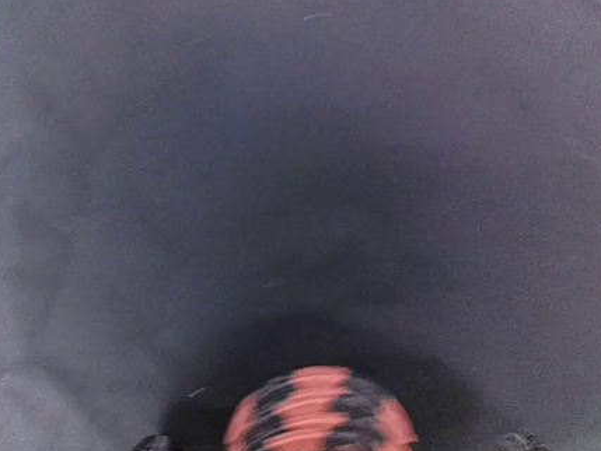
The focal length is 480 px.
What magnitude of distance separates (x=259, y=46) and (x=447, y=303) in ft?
0.221

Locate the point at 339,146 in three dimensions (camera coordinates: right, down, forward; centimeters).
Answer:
(0.8, -1.6, 9.6)

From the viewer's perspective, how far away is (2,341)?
0.092m

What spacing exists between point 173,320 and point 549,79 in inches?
3.99

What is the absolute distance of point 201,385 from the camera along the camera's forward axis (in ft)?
0.313

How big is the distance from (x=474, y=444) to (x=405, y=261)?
4.9cm

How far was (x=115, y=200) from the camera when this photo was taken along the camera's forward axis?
93 millimetres

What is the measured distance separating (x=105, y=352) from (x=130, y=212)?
0.100 ft

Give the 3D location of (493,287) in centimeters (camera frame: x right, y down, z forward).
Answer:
(4.3, 1.4, 9.9)

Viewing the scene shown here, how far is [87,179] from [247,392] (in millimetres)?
56

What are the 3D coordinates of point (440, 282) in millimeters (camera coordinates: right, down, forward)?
(30, 12, 98)

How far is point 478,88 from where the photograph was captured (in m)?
0.098

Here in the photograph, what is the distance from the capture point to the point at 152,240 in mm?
94

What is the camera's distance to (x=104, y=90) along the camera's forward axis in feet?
0.304

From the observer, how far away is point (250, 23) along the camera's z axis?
94mm

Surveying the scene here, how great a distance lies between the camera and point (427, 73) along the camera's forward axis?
3.82 inches

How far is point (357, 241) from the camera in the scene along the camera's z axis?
0.097 m
